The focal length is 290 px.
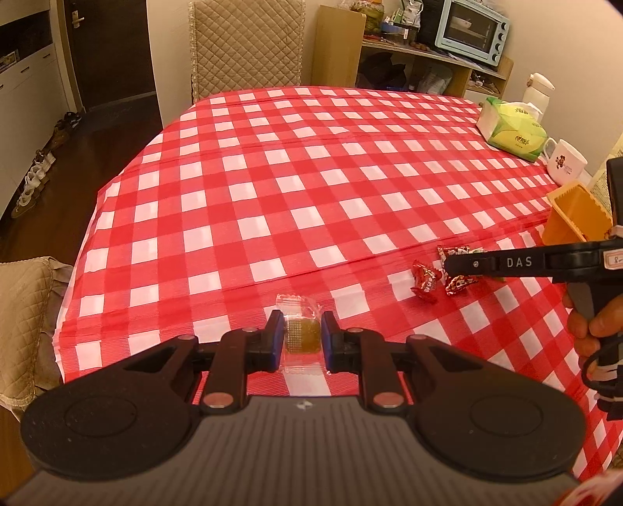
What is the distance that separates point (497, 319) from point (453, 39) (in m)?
1.304

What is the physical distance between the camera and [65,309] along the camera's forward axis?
199 millimetres

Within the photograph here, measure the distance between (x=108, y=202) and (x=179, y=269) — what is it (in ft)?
0.494

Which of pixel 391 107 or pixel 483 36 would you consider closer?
pixel 391 107

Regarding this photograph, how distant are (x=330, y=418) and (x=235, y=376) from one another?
28 millimetres

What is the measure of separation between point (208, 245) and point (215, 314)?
7.4 centimetres

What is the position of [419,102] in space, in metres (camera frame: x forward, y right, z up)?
(0.568, 0.262, 0.328)

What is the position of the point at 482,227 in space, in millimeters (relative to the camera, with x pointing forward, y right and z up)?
(312, 222, 24)

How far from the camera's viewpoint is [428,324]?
8.90 inches

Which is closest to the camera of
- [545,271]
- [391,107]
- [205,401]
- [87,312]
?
[205,401]

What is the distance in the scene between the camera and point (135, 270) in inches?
9.28

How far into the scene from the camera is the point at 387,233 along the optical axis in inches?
11.40

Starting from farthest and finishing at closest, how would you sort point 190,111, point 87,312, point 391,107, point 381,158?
point 391,107
point 190,111
point 381,158
point 87,312

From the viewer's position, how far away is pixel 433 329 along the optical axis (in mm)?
223

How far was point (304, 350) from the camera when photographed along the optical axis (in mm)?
133

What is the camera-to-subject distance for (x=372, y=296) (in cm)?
24.0

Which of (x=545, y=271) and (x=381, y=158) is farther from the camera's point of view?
(x=381, y=158)

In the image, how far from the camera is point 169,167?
333 mm

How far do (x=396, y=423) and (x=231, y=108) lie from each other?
20.11 inches

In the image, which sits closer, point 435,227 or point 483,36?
point 435,227

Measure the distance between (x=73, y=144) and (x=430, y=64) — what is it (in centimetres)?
256.4

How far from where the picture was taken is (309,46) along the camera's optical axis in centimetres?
110.9

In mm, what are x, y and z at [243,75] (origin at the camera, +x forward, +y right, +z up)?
(951, -232, 648)
